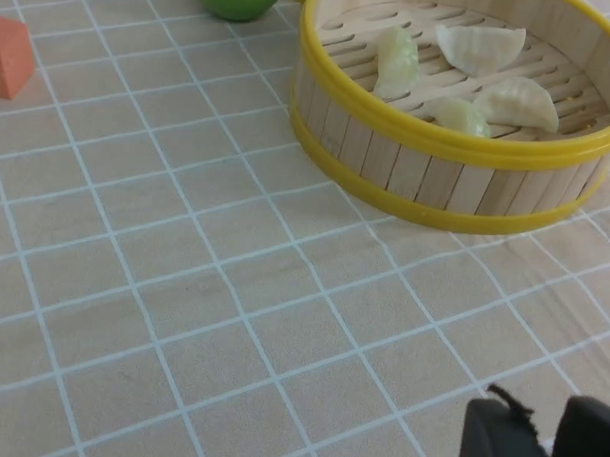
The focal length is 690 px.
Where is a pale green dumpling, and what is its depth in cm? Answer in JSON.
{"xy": [397, 58], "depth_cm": 44.0}
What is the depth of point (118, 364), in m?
0.33
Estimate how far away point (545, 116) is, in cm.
43.4
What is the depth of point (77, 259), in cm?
37.0
